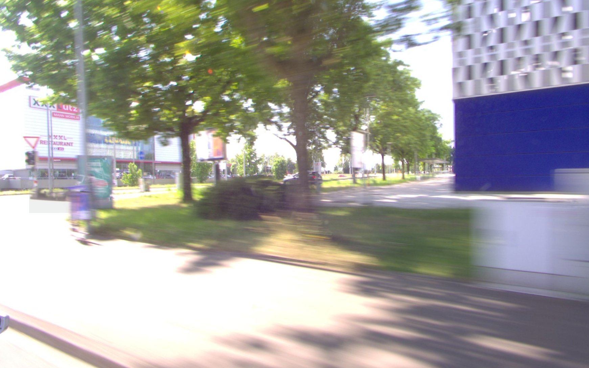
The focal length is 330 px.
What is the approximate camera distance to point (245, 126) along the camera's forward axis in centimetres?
2285

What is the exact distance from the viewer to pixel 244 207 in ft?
33.2

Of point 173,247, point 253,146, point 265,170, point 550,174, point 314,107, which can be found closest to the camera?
point 314,107

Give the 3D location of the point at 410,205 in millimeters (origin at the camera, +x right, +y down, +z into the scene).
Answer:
(4433, 797, 12581)

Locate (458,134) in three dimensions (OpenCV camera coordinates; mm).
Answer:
(8636, -2504, 17312)

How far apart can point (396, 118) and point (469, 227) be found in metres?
38.5

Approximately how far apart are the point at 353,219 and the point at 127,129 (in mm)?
11787

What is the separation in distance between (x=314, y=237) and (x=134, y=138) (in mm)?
13186

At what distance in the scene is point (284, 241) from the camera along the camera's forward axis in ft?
20.0

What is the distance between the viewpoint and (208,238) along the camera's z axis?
741 centimetres

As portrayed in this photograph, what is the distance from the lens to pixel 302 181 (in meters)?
6.12

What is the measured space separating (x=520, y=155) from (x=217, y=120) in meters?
15.1

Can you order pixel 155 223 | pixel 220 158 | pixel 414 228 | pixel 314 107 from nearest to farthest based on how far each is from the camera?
1. pixel 314 107
2. pixel 414 228
3. pixel 155 223
4. pixel 220 158

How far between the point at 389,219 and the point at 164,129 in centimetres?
1173

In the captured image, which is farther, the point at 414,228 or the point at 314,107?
the point at 414,228

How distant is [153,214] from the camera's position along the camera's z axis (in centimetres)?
1175

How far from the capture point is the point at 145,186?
22.3m

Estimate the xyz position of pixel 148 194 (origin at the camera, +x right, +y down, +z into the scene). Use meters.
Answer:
(-10.03, 0.71, 23.11)

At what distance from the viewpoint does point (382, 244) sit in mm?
5924

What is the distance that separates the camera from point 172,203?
1743 centimetres

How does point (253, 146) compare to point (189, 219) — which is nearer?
point (189, 219)

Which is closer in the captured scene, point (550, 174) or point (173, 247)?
point (173, 247)

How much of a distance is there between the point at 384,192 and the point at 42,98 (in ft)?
61.6
